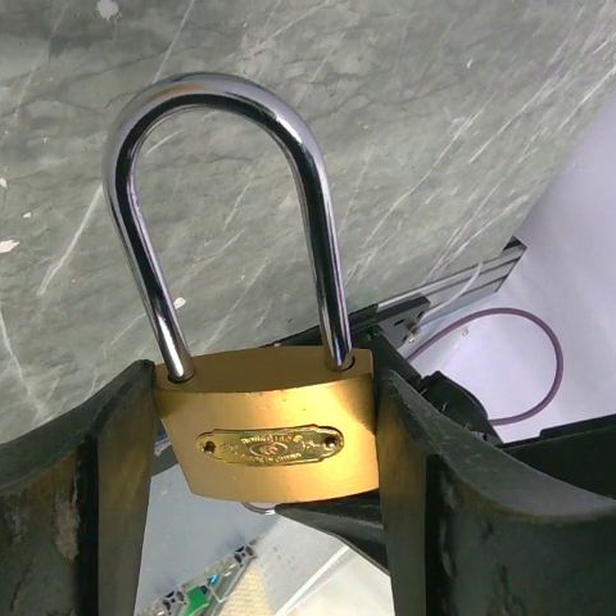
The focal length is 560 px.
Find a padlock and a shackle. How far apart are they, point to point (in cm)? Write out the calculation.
Padlock: at (267, 410), depth ~ 13.4 cm
Shackle: at (193, 90), depth ~ 10.0 cm
Offset across the image ~ 6.5 cm
Depth offset = 13.4 - 10.0 = 3.4 cm
Distance = sqrt(offset across the image**2 + depth offset**2) = sqrt(6.5**2 + 3.4**2) = 7.3 cm
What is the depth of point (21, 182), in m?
0.198
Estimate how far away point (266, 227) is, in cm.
30.9
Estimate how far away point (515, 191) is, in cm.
51.8
